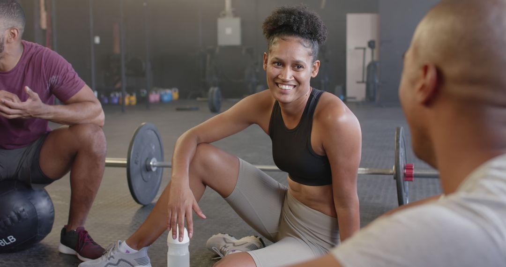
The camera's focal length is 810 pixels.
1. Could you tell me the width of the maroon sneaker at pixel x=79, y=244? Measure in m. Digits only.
0.12
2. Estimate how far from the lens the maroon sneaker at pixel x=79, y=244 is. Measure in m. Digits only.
3.61
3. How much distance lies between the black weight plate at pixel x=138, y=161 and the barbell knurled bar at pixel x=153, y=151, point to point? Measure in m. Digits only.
0.17
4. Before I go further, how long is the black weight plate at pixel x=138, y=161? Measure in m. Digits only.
0.44
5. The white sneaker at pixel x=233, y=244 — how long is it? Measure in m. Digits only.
0.26
